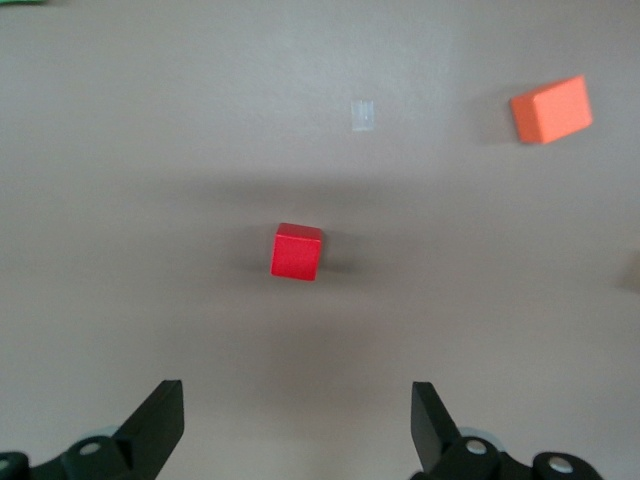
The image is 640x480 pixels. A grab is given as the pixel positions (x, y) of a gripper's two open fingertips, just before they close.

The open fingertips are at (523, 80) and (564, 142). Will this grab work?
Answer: Yes

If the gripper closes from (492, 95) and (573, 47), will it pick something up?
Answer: No

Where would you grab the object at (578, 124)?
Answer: [[518, 86], [569, 137]]

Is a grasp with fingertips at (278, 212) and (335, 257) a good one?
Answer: No

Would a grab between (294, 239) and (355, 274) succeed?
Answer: No

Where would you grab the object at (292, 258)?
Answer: [[266, 244], [327, 254]]

